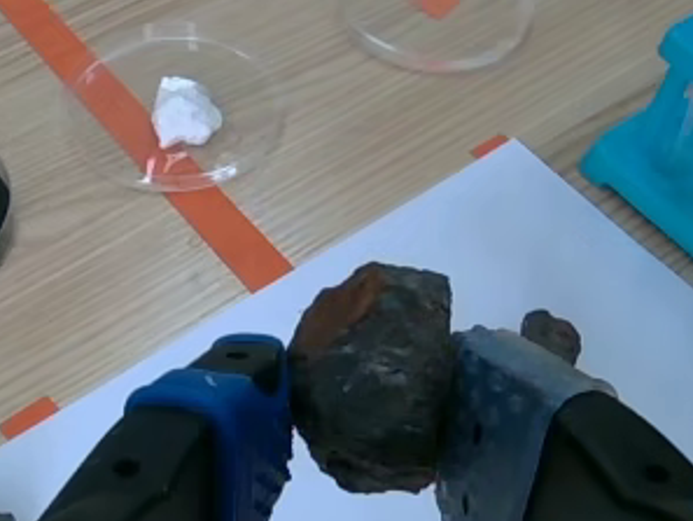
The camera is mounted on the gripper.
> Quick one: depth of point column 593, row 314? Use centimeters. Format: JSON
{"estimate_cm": 35}
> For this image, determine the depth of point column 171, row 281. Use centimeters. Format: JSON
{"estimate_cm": 34}
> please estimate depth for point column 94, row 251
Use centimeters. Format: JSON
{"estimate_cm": 34}
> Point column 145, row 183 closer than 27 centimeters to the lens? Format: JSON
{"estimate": false}
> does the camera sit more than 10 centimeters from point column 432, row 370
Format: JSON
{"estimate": true}
